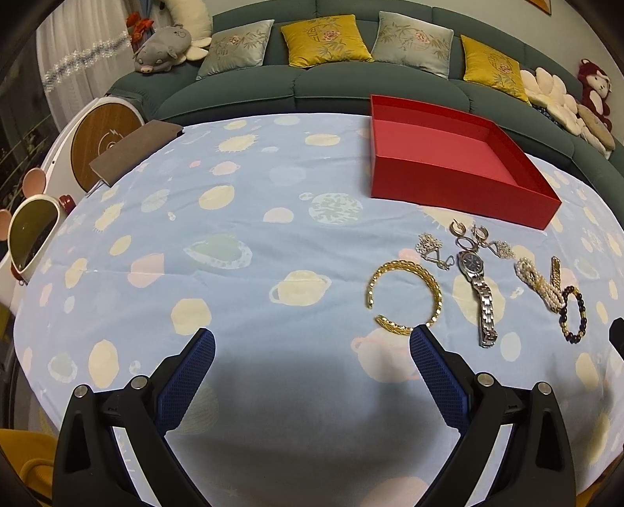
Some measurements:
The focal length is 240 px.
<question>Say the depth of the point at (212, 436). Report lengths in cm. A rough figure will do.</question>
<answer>11</answer>
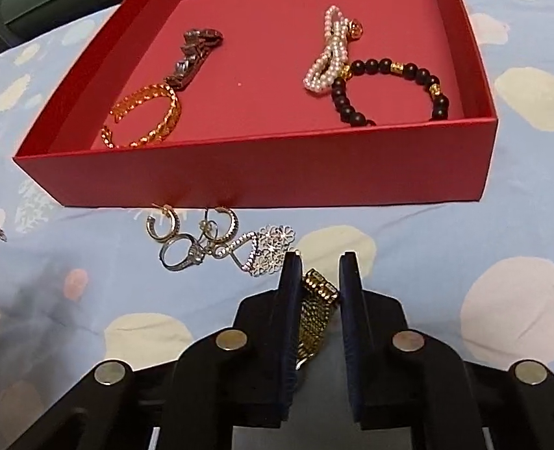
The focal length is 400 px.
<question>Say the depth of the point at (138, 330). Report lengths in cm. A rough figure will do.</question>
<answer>17</answer>
